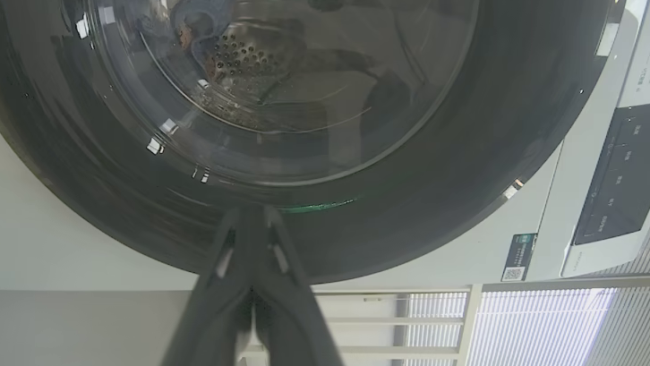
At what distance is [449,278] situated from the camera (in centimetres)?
49.0

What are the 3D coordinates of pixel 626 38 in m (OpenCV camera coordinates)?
(0.232, -0.112, 0.358)

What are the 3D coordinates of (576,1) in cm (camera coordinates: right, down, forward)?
(16.7, -12.1, 30.5)

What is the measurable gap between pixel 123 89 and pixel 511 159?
32.4cm

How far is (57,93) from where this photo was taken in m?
0.323

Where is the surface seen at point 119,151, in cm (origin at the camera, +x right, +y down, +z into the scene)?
(-17.7, -2.6, 35.7)

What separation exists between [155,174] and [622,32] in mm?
393

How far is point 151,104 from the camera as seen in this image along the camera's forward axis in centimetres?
36.7

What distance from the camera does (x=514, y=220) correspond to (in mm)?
448

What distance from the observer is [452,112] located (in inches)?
14.33

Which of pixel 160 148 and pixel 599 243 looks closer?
pixel 160 148

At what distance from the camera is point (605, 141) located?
41.1cm

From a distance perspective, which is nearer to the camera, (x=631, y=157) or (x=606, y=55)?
(x=606, y=55)

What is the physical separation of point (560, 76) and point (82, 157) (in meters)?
0.377

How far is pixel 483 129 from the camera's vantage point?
36.1cm

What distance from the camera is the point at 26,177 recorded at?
39.8cm

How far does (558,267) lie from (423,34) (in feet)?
0.981

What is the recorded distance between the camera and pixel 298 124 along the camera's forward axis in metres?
0.394

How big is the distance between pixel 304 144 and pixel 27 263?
356mm

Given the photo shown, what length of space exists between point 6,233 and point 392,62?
0.439 metres
